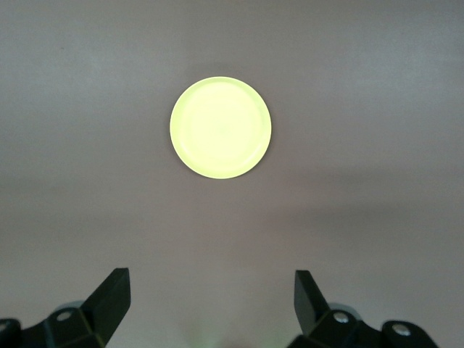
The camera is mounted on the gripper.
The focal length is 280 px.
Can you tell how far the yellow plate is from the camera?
0.526 m
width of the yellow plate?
0.186 m
